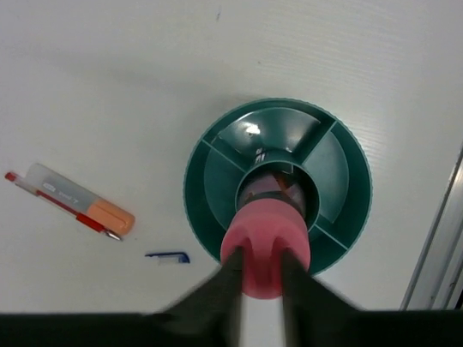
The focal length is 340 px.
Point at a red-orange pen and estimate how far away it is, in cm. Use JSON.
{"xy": [74, 200], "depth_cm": 36.2}
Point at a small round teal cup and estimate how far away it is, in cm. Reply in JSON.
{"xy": [194, 179], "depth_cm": 27.8}
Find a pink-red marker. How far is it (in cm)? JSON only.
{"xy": [264, 230], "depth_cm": 14.1}
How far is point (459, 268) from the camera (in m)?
0.399
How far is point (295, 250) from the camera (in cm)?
14.0
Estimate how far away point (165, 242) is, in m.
0.376
